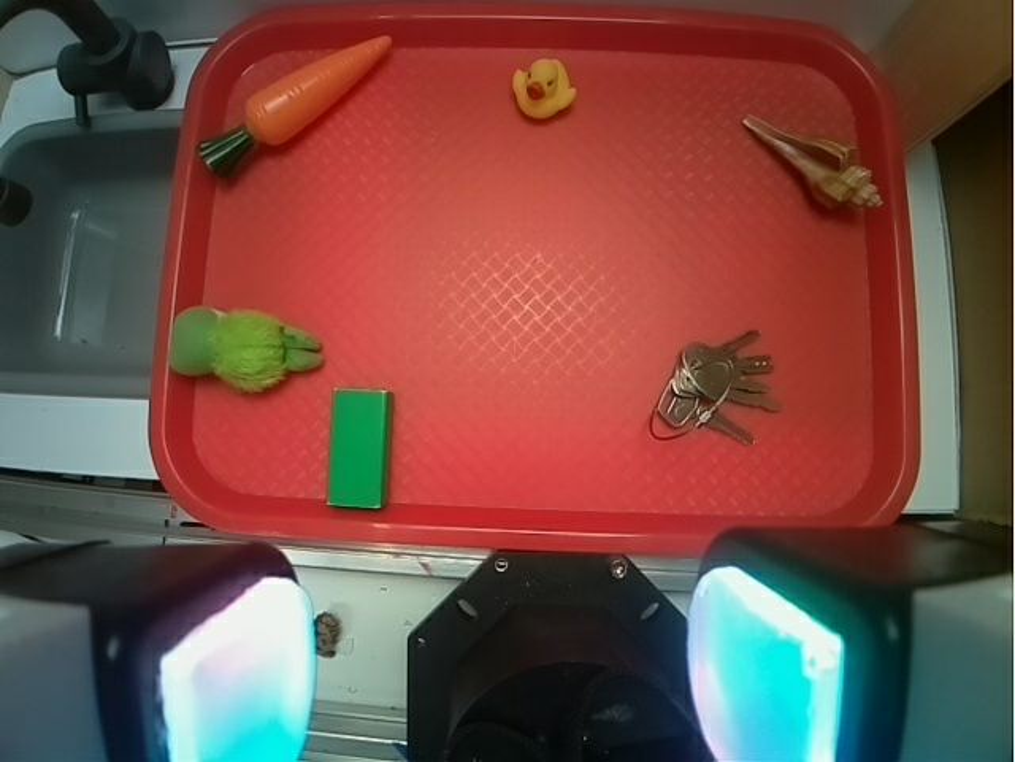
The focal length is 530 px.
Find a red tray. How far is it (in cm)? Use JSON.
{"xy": [525, 499], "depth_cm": 28.5}
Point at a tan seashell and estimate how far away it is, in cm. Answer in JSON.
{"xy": [814, 164], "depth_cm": 28.8}
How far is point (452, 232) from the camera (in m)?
0.299
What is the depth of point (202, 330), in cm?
27.9
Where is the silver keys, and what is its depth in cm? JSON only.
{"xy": [717, 389], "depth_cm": 28.4}
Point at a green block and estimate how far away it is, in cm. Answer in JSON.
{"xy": [359, 448], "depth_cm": 27.6}
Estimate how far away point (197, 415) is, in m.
0.293
